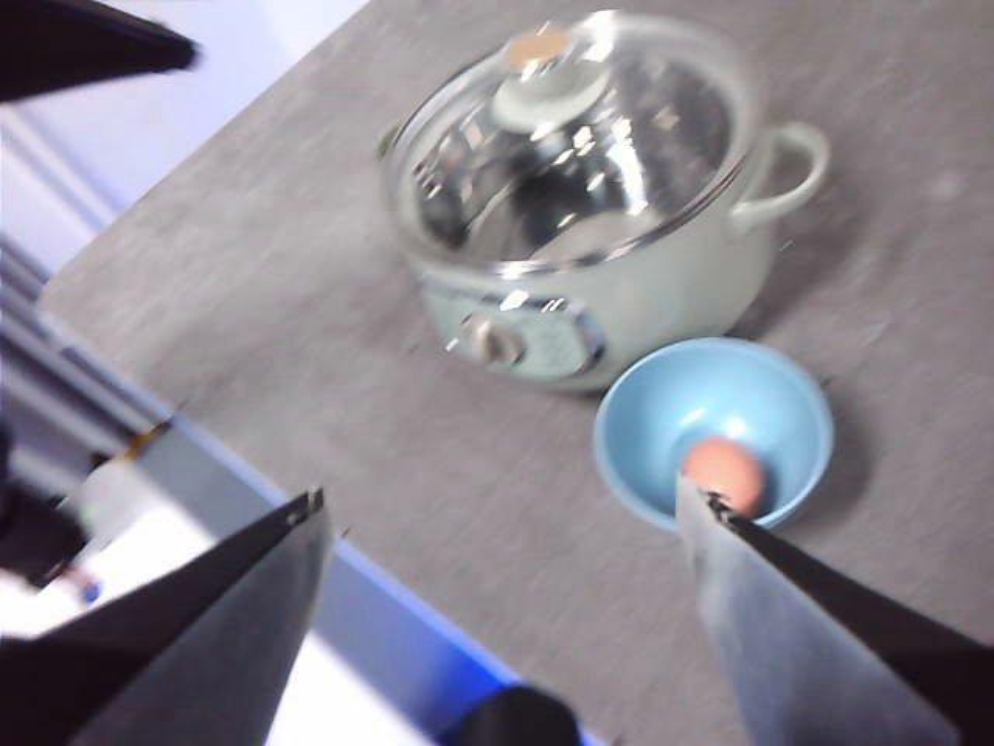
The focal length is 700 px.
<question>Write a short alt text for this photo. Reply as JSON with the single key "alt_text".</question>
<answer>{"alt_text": "A pale green electric cooking pot with a glass lid beside a blue bowl holding a brown egg, seen between a gripper's jaws."}</answer>
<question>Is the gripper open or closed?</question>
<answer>Open</answer>
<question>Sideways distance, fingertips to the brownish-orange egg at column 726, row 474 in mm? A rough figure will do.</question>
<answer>117 millimetres right</answer>
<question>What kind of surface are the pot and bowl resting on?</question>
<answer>A grey tabletop</answer>
